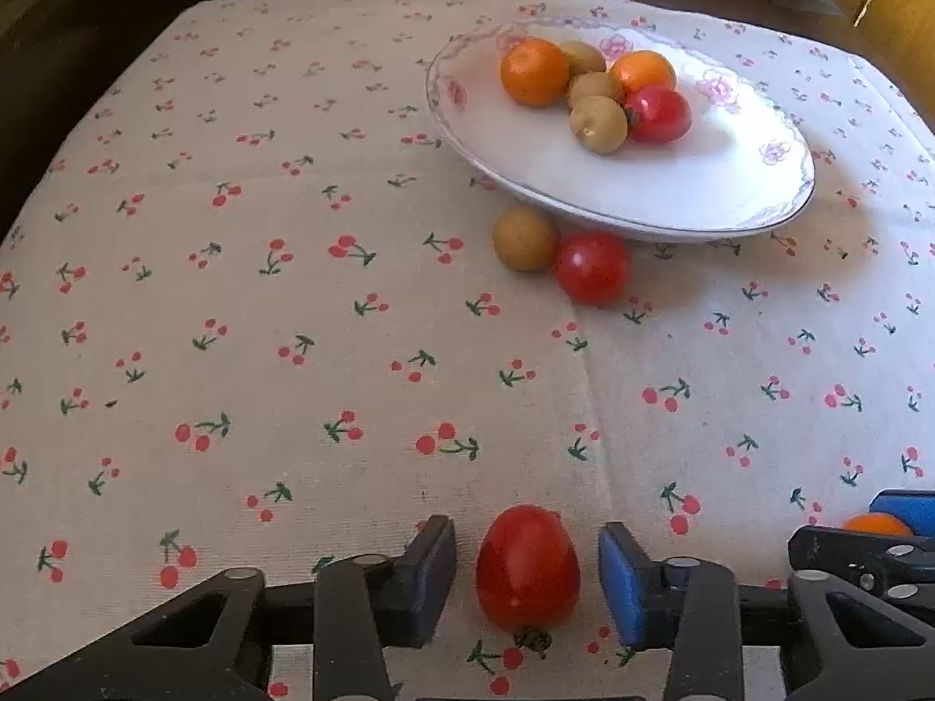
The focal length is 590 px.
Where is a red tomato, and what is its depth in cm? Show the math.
Pixel: (527, 562)
Endpoints: (516, 505), (535, 626)
Span in pixels = √((535 - 516)² + (626 - 505)²) = 122 px
Actual span ≈ 3.1 cm
Depth = focal length × actual span / span in pixels = 590 × 3.1 / 122 = 15.0 cm
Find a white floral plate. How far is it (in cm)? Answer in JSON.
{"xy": [742, 172], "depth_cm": 26.6}
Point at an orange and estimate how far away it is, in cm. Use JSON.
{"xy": [535, 66], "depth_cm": 25.2}
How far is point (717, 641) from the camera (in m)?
0.075
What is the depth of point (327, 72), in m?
0.282
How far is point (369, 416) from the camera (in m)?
0.185
